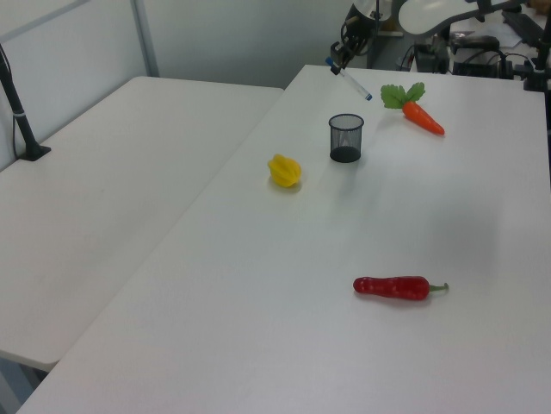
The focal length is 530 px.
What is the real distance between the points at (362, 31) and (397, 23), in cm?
14.3
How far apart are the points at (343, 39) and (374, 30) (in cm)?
6.8
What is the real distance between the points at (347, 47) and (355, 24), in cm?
5.9
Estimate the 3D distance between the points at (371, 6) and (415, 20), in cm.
14.3
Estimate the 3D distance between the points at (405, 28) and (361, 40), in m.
0.22
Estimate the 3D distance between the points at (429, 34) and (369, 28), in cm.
17.1
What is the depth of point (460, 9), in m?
0.90
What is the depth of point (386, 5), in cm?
103.9
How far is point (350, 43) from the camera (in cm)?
113.5
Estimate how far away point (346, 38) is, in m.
1.13
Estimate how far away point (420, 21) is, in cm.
93.0
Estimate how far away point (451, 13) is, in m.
0.91
